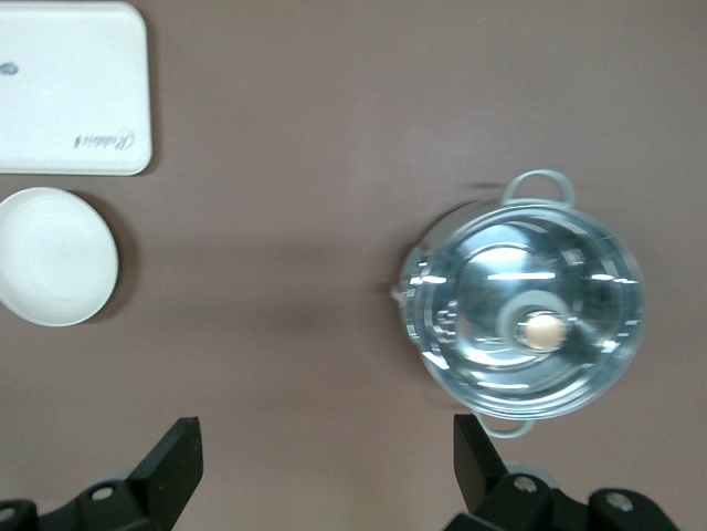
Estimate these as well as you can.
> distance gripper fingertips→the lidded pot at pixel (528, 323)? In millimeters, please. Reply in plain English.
The gap between the jaw tips and the lidded pot at pixel (528, 323) is about 307 millimeters.
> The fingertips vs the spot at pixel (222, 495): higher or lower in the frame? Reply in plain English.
In the frame, the fingertips appear higher than the spot at pixel (222, 495).
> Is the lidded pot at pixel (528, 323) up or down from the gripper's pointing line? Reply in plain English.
To aim directly at the lidded pot at pixel (528, 323), the end effector must shift, in its own frame, down.
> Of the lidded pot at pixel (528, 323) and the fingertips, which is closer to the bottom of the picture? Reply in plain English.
The fingertips are nearer the bottom of the picture than the lidded pot at pixel (528, 323).
